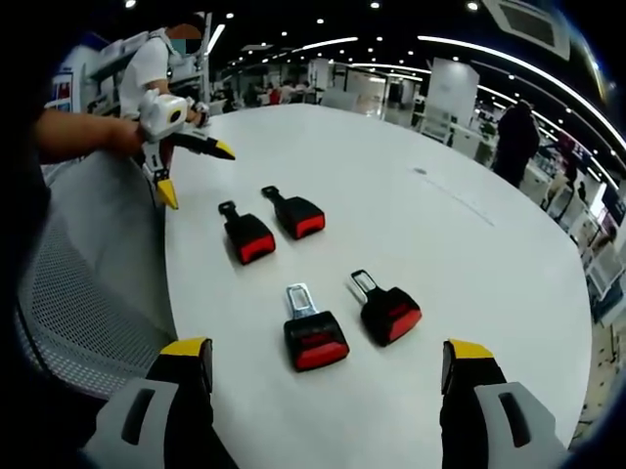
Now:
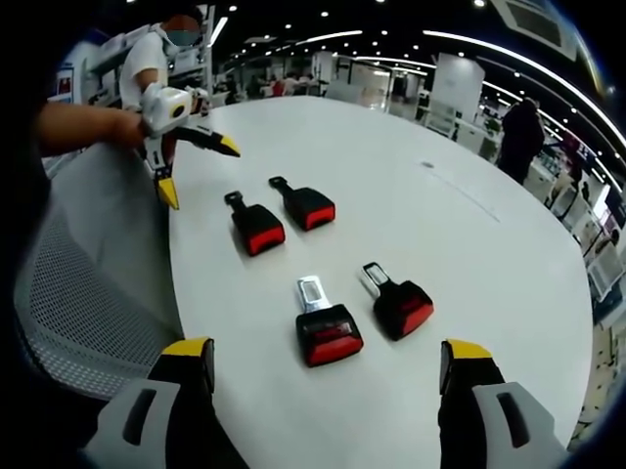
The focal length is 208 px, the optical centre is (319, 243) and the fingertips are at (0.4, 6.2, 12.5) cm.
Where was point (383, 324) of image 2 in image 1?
[370, 330]
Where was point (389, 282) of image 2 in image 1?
[377, 289]
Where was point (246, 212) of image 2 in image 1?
[239, 221]
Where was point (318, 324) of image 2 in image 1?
[305, 330]
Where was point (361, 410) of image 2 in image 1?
[349, 415]
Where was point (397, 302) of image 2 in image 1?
[384, 308]
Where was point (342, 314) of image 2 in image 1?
[329, 320]
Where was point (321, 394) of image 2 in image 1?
[310, 398]
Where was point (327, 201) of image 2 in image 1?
[317, 210]
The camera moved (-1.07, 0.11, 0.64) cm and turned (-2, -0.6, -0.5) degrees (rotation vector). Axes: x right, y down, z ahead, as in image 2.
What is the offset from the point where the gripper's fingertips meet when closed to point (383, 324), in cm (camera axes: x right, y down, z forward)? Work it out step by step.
Match in image 1: (370, 330)
Lens distortion: too large to triangulate
Depth ≈ 19.4 cm
Right of the camera ≈ 6.6 cm
Down from the camera ≈ 8.4 cm
Offset = (right, down, depth) - fingertips = (6.6, 8.4, 19.4) - (0.4, 6.2, 12.5) = (6.2, 2.2, 6.9) cm
Between the fingers? no
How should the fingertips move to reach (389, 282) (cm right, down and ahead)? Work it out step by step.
Match in image 1: (377, 289)
Lens distortion: too large to triangulate
Depth ≈ 21.9 cm
Right of the camera ≈ 7.8 cm
Down from the camera ≈ 4.4 cm
Offset = (right, down, depth) - fingertips = (7.8, 4.4, 21.9) - (0.4, 6.2, 12.5) = (7.4, -1.8, 9.4) cm
Between the fingers? no
